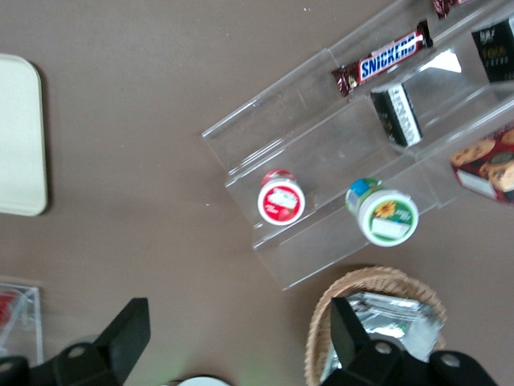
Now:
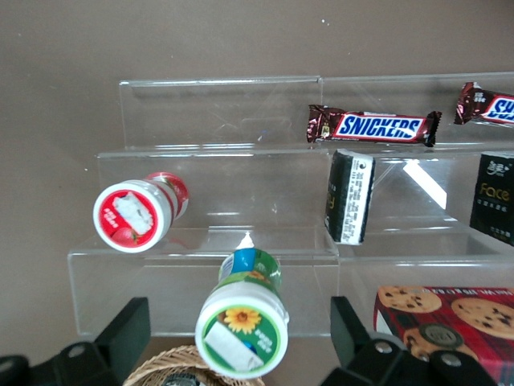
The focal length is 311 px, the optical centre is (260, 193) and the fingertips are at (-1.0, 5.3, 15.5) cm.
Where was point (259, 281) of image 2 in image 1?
[380, 188]
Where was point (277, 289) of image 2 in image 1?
[391, 188]
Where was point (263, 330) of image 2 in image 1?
[400, 209]
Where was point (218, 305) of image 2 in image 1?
[369, 210]
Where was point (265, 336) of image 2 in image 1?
[403, 211]
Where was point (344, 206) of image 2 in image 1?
[399, 122]
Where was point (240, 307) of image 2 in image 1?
[381, 204]
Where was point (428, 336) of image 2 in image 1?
[495, 161]
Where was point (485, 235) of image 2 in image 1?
[504, 82]
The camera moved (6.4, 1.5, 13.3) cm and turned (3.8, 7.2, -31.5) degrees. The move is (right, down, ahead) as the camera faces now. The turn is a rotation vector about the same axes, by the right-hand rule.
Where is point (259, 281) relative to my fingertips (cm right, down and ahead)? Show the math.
Match in image 1: (380, 188)
Lens distortion: small
With the camera's turn undone = (380, 188) rotated by (-3.8, -7.2, 31.5) degrees = (320, 259)
Shift in x = 320 - 259 = 61 px
Pixels from centre = 320 - 260 = 60 px
Depth = (focal length · move right - pixels from centre · move ahead) / shift = (311 · 6.4 - 60 · 13.3) / 61 = (1990.4 - 798) / 61 = 1192.4 / 61 = 19.5 cm
Right of the camera = (x - centre x) · depth / focal length = (259 - 260) · 19.5 / 311 = -0.1 cm
Down from the camera = (y - centre y) · depth / focal length = (281 - 193) · 19.5 / 311 = 5.5 cm
From the fingertips = (right, down, depth) - fingertips = (-0.1, 5.5, 19.5) - (-1.0, 5.3, 15.5) = (0.9, 0.2, 4.0) cm
Between the fingers? no
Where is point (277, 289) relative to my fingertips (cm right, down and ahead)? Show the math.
Match in image 1: (391, 188)
Lens distortion: small
With the camera's turn undone = (391, 188) rotated by (-3.8, -7.2, 31.5) degrees = (328, 264)
Shift in x = 328 - 277 = 51 px
Pixels from centre = 328 - 260 = 68 px
Depth = (focal length · move right - pixels from centre · move ahead) / shift = (311 · 6.4 - 68 · 13.3) / 51 = (1990.4 - 904.4) / 51 = 1086 / 51 = 21.3 cm
Right of the camera = (x - centre x) · depth / focal length = (277 - 260) · 21.3 / 311 = 1.2 cm
Down from the camera = (y - centre y) · depth / focal length = (289 - 193) · 21.3 / 311 = 6.6 cm
From the fingertips = (right, down, depth) - fingertips = (1.2, 6.6, 21.3) - (-1.0, 5.3, 15.5) = (2.2, 1.3, 5.8) cm
Between the fingers? no
